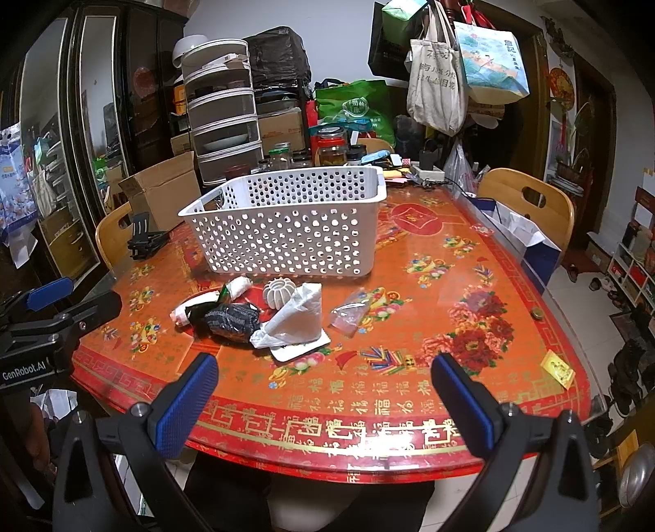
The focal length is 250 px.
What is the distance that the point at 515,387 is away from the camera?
0.623ft

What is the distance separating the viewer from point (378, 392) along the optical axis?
22.0cm

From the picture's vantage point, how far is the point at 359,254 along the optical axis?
0.32 m

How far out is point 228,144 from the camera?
0.71 metres

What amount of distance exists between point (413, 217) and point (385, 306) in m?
0.30

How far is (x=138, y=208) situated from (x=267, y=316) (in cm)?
56.0

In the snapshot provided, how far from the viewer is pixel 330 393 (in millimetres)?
226

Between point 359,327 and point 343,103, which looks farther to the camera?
point 343,103

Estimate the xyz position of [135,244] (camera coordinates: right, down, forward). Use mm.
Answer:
(-455, -90, 477)

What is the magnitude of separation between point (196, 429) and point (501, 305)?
0.40 metres

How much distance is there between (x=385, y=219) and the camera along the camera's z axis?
0.52 m

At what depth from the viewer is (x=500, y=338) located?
24.3cm

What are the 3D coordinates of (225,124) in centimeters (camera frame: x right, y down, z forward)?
(-30.8, -48.9, 63.1)

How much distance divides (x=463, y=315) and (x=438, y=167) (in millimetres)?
883

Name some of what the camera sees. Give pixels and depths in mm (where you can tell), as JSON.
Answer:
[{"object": "yellow slip", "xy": [557, 368]}, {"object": "smaller white roll", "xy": [239, 285], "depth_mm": 337}, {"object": "flat card", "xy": [301, 349], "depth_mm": 260}, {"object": "white perforated basket", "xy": [286, 225], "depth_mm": 302}, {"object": "white plastic bag", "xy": [294, 319], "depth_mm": 237}, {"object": "clear pouch", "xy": [348, 312]}]

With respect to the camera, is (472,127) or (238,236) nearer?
(238,236)

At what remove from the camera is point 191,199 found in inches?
26.47
